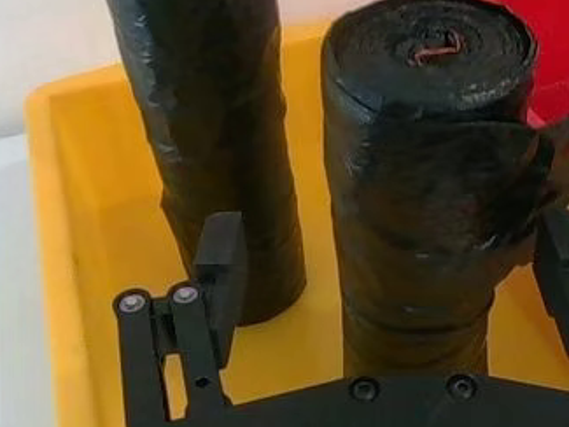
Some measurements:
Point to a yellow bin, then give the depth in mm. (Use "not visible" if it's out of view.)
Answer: x=72, y=237, 252 mm
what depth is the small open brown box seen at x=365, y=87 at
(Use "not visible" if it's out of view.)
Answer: not visible
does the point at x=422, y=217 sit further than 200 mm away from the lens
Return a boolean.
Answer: False
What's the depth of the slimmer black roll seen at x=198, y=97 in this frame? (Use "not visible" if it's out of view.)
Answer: About 207 mm
